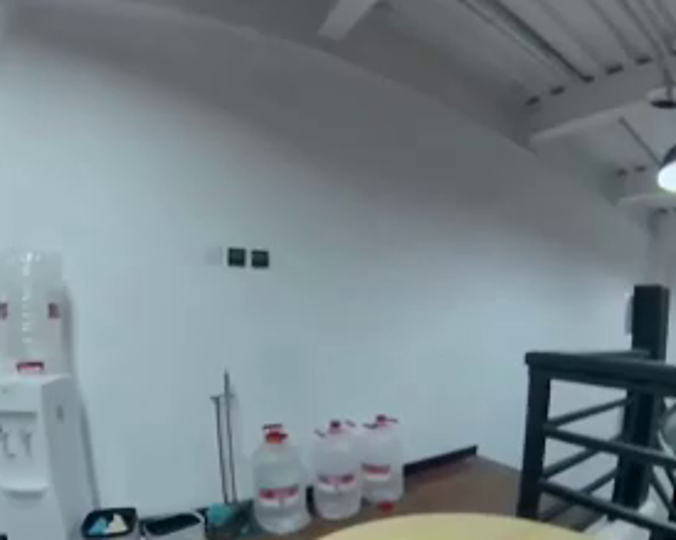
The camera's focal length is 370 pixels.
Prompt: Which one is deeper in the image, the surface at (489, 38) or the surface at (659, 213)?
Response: The surface at (659, 213).

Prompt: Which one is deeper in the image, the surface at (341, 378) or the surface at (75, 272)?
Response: The surface at (341, 378).

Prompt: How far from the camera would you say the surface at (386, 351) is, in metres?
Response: 2.14m.

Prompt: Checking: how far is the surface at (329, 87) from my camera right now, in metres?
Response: Depth: 2.12m.

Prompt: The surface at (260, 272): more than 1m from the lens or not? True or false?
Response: True.

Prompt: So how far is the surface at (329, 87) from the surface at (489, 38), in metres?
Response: approx 1.08m

